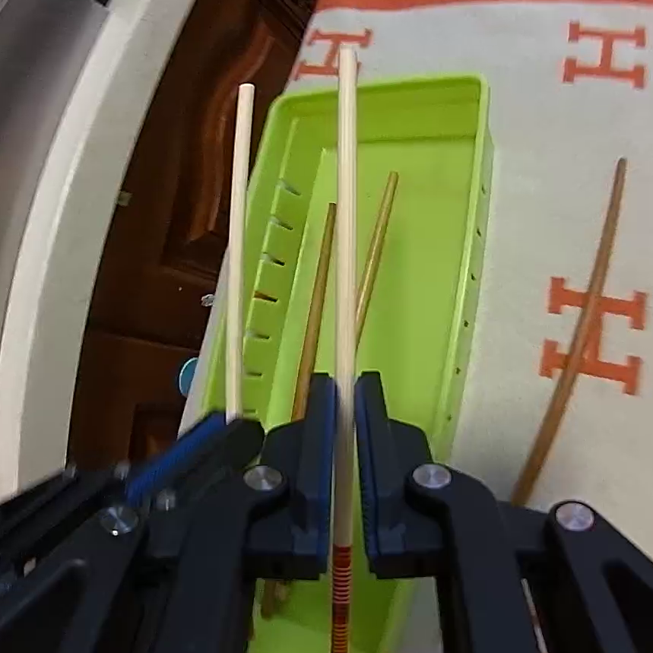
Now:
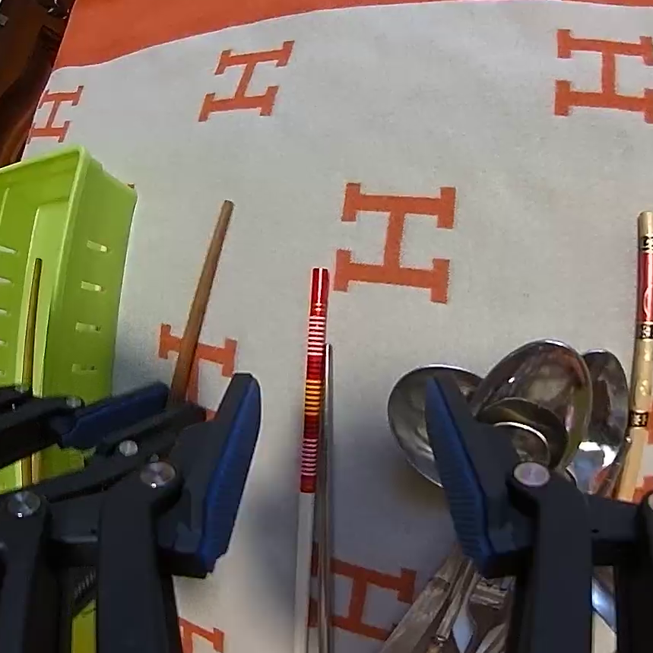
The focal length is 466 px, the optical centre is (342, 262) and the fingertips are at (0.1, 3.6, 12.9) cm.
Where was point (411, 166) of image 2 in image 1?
out of view
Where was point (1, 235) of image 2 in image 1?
[287, 170]
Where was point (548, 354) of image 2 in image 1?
out of view
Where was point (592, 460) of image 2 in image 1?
out of view
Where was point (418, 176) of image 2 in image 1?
out of view
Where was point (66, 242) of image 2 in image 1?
[476, 176]
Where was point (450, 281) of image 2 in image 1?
out of view
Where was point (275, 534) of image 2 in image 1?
out of view
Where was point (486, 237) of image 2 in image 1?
out of view
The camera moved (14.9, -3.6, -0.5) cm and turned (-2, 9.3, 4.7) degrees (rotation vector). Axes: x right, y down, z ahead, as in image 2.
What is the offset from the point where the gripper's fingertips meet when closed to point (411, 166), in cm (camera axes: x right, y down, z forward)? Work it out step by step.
Match in image 1: out of view, so can't triangulate
Depth ≈ 18.3 cm
Right of the camera ≈ 2.8 cm
Down from the camera ≈ -3.9 cm
From the fingertips = (right, down, depth) - fingertips = (2.8, -3.9, 18.3) - (0.1, 3.6, 12.9) = (2.7, -7.5, 5.4) cm
If I closed now, would that point be between the fingertips? no
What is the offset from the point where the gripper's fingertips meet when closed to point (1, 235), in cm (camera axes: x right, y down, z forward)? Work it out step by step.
Match in image 1: (287, 170)
Lens distortion: too large to triangulate
Depth ≈ 24.5 cm
Right of the camera ≈ -22.3 cm
Down from the camera ≈ -1.8 cm
From the fingertips = (right, down, depth) - fingertips = (-22.3, -1.8, 24.5) - (0.1, 3.6, 12.9) = (-22.4, -5.4, 11.6) cm
If I closed now, would that point be between the fingertips? no
